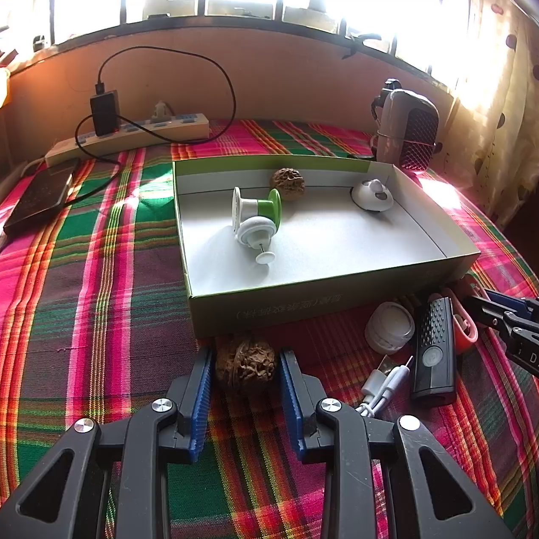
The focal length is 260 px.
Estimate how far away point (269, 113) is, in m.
0.433
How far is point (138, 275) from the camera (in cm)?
16.3
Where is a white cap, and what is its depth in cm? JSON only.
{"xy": [389, 327], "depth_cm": 12.6}
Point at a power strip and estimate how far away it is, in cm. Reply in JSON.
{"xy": [129, 135], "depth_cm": 29.7}
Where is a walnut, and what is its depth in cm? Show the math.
Pixel: (288, 183)
Edges: (276, 170), (300, 196)
Span in the image = √((300 − 276)² + (196 − 170)²) = 35 px
Real span ≈ 2.9 cm
Depth = focal length × real span / span in the image = 260 × 2.9 / 35 = 21.5 cm
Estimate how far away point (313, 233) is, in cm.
19.8
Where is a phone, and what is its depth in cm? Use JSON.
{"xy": [39, 196], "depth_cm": 20.8}
